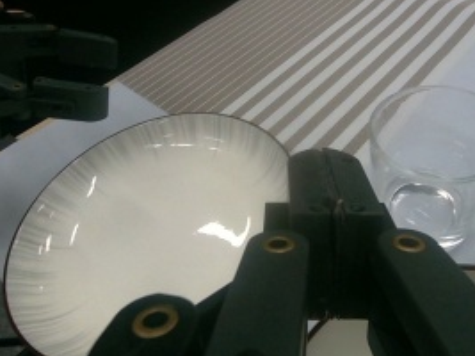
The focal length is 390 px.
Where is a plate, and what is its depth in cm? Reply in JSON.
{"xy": [141, 219], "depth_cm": 28.5}
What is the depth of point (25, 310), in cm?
21.9
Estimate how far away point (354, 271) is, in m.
0.079
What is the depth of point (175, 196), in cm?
29.3
